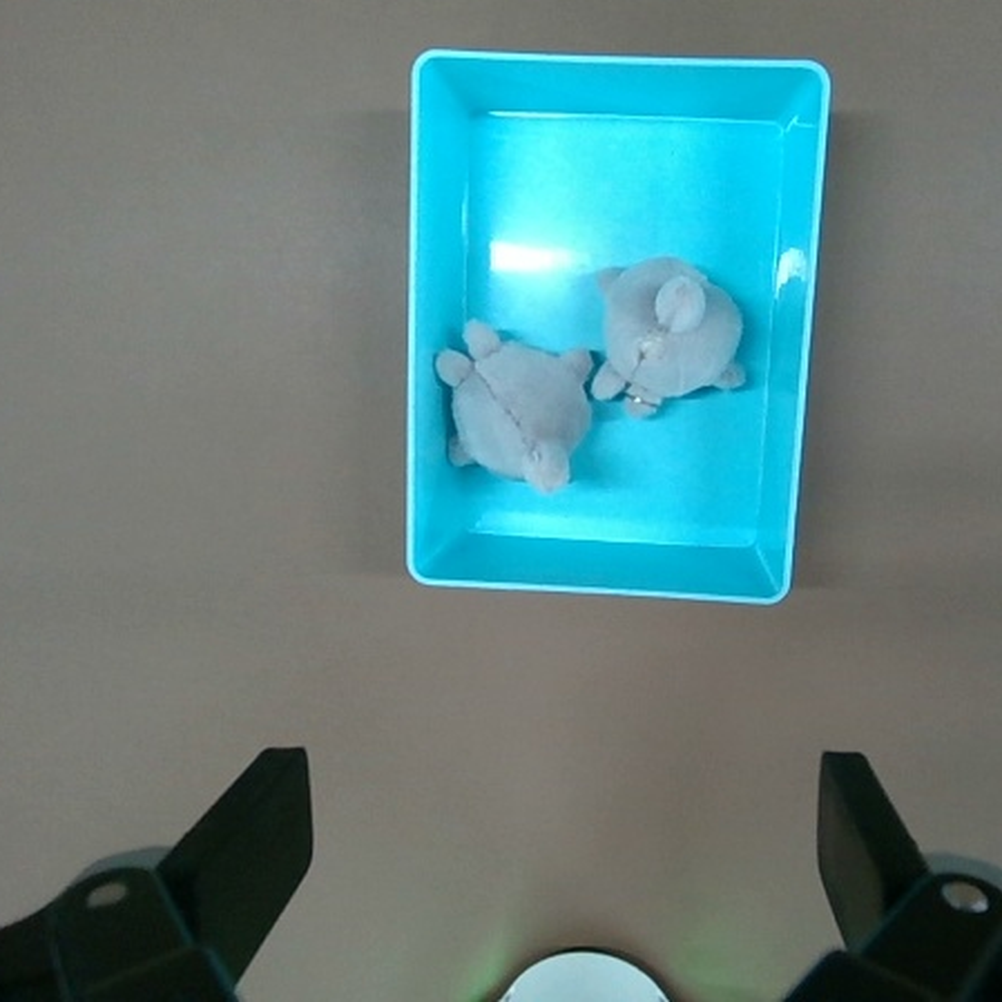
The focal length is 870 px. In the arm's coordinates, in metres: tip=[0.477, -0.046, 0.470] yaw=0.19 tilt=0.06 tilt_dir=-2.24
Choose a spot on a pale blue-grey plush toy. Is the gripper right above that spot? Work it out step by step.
Pale blue-grey plush toy: at (518, 398)
Where the gripper would land: (634, 478)
Gap right in the picture ≈ -0.071 m
Gap up in the picture ≈ 0.063 m
Picture right, in the arm's axes = (cos(yaw), sin(yaw)) = (cos(0.19), sin(0.19)) = (0.982, 0.189)
Picture up, in the arm's axes = (-sin(yaw), cos(yaw)) = (-0.189, 0.982)
Move = gap right × picture right + gap up × picture up = -0.071 × (0.982, 0.189) + 0.063 × (-0.189, 0.982) = (-0.082, 0.048) m
Target = tip + move = (0.477, -0.046) + (-0.082, 0.048) = (0.395, 0.002) m
Distance to move = √((-0.082)² + 0.048²) = 0.095 m
Lined up (within 0.02 m)? 0.095 ≥ 0.02, so no
